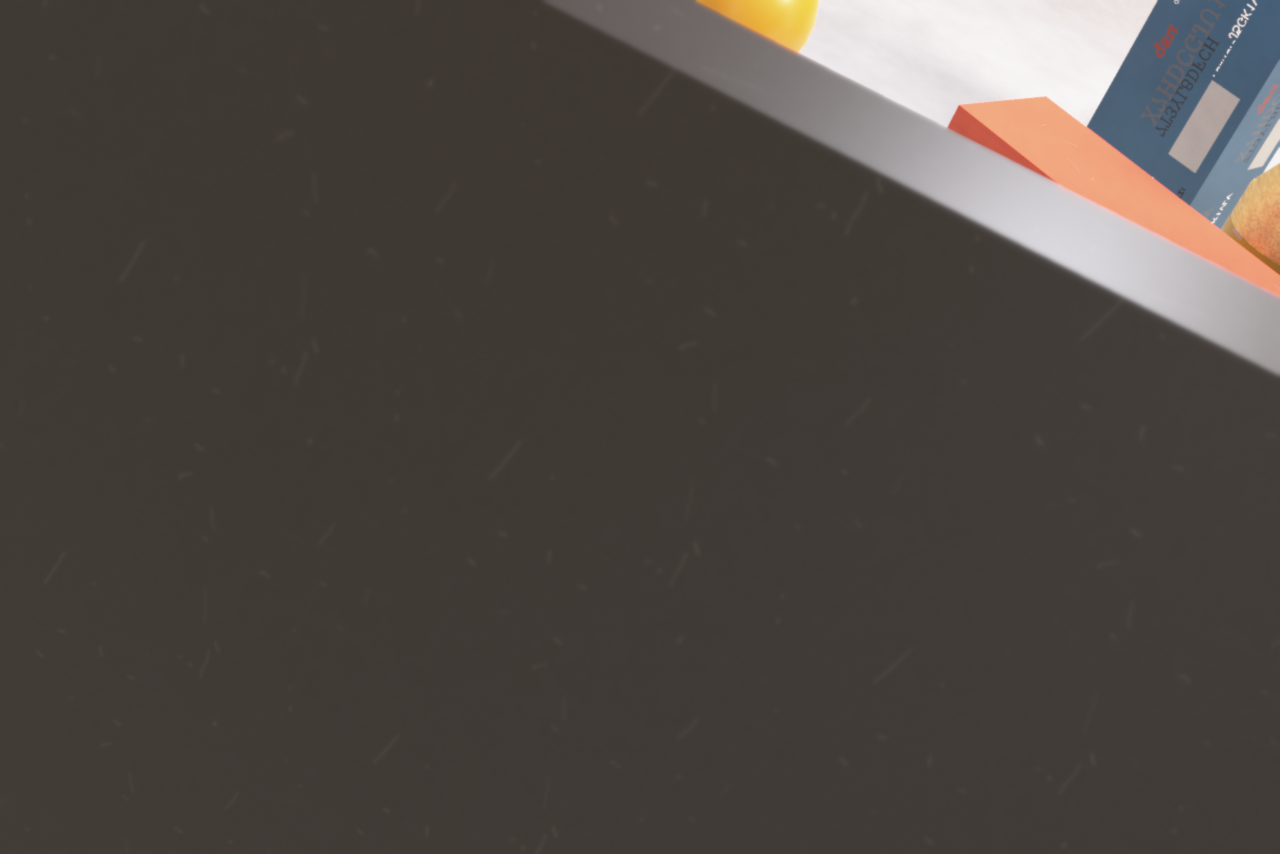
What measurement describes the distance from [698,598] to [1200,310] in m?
0.072

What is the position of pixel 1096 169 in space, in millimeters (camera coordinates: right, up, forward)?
(174, 98, 743)

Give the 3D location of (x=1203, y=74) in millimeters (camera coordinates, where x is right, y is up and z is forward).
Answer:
(262, 164, 905)

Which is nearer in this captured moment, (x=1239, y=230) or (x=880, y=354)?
(x=880, y=354)

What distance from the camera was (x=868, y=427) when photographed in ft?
0.745

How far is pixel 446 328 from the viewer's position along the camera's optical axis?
0.787ft

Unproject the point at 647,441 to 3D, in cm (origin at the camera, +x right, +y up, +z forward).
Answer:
(0.1, -0.2, 23.8)

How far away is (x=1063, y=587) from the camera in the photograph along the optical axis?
229mm

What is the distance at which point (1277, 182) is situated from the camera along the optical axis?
0.752 m

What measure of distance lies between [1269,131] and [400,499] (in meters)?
0.770

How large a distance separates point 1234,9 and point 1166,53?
3.9 centimetres

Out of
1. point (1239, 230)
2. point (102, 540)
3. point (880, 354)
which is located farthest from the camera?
point (1239, 230)

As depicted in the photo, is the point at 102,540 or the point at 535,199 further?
the point at 102,540

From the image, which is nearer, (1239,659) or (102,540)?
(1239,659)

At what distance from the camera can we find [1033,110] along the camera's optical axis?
76.8 cm

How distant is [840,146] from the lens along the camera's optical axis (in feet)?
0.701

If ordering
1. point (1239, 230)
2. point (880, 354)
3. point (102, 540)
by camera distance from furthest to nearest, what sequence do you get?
point (1239, 230) > point (102, 540) > point (880, 354)

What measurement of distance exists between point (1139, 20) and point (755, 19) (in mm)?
436

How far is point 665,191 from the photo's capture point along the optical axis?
0.221 m

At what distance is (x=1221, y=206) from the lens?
3.135ft

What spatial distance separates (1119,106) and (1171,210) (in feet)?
0.702

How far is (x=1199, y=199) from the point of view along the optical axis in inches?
36.51

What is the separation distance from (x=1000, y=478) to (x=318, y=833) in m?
0.123
